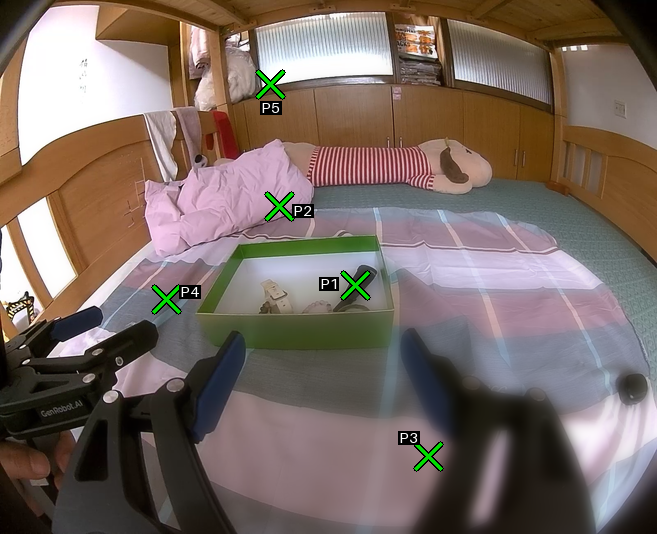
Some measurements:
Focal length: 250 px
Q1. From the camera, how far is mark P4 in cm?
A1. Approx. 43.9 cm.

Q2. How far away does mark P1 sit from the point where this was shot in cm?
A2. Approx. 43.2 cm.

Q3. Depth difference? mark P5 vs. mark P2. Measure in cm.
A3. Approx. 35.1 cm.

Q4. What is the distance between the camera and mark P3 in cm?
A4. Approx. 19.5 cm.

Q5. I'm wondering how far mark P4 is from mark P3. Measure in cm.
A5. Approx. 51.2 cm.

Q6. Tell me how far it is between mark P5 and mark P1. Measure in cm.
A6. Approx. 127.2 cm.

